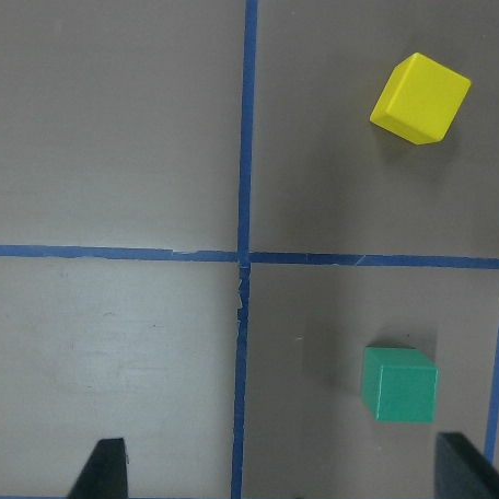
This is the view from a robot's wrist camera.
<question>I need to center on the green block at (401, 378). Shift left or right?</question>
<answer>right</answer>
<question>What is the depth value of the green block at (401, 378)? (in cm)</question>
<answer>41.9</answer>
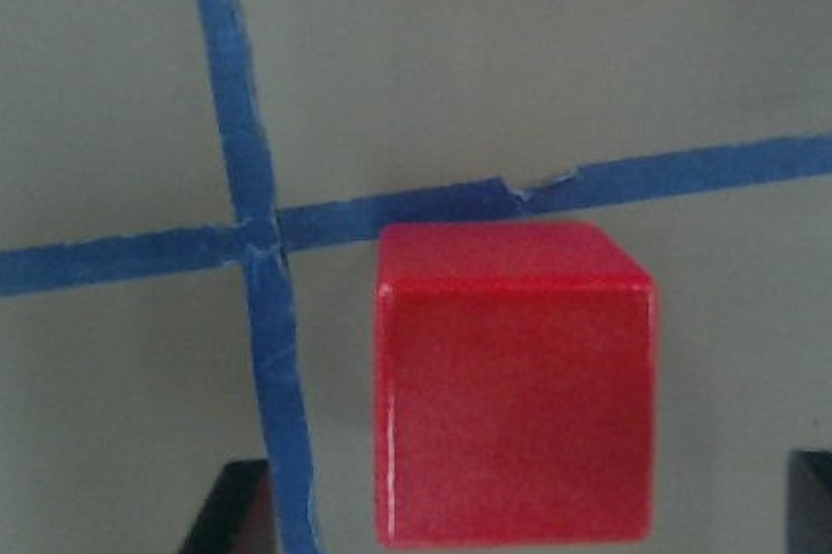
<question>What is the depth value of the red block at (515, 328)? (in cm)</question>
<answer>15.3</answer>
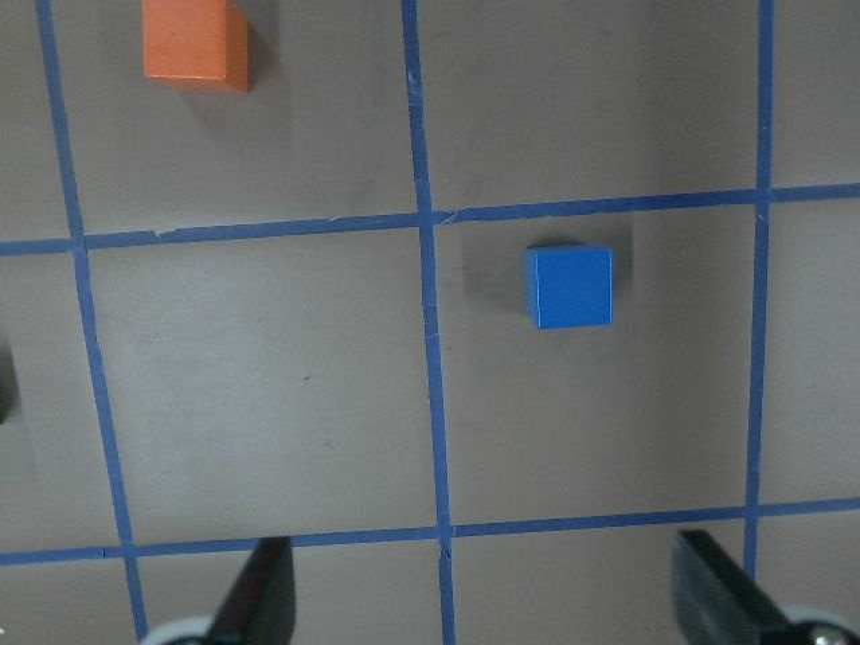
<question>What is the depth value of the blue block at (569, 278)? (in cm)</question>
<answer>39.6</answer>
